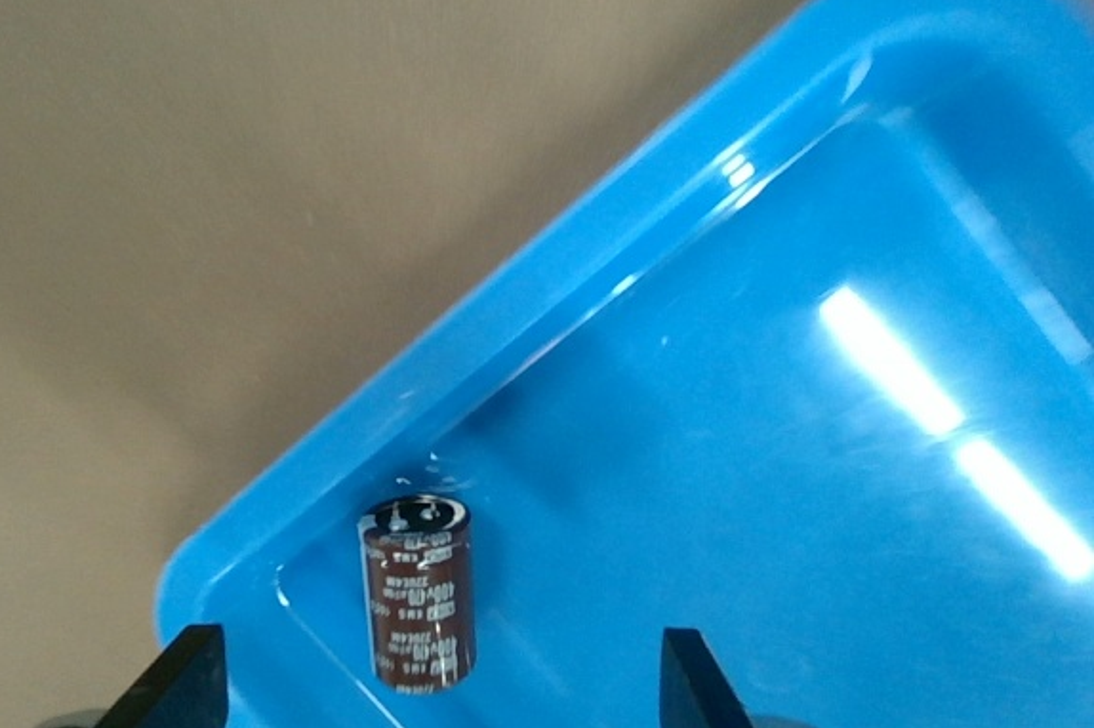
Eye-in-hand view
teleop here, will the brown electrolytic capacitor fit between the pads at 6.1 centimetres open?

Yep.

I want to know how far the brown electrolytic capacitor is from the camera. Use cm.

17.8

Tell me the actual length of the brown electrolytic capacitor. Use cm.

4.9

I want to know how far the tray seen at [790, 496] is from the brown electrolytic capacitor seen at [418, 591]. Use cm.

9.8

